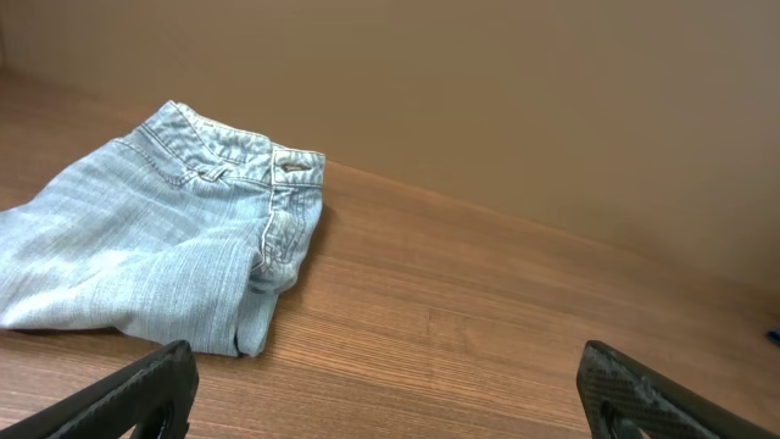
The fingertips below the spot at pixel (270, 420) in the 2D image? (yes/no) No.
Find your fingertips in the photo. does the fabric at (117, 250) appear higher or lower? The fabric at (117, 250) is higher in the photo.
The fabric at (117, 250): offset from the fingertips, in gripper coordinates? Measured from the fingertips in the gripper's own frame, the fabric at (117, 250) lies 8 inches to the left, 3 inches down and 7 inches forward.
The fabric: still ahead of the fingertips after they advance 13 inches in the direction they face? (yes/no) no
